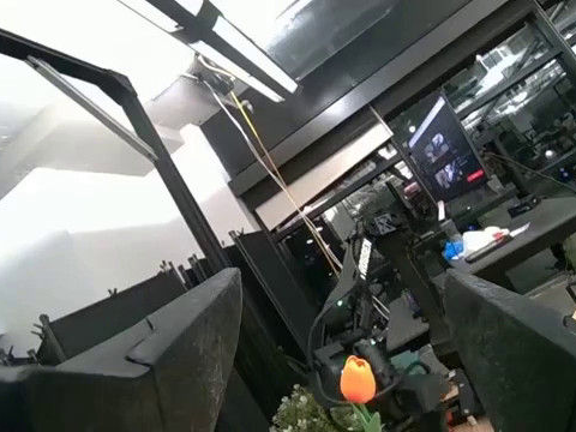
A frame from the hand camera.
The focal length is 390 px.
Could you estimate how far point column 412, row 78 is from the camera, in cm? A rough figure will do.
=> 338 cm or so.
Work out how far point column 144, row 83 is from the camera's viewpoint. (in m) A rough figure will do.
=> Its depth is about 3.04 m.
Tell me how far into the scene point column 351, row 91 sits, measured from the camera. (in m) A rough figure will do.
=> It's about 3.46 m away.
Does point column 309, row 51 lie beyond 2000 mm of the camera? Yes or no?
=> yes
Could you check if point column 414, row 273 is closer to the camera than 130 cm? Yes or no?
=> yes
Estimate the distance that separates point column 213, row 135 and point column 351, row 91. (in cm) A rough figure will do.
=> approx 137 cm
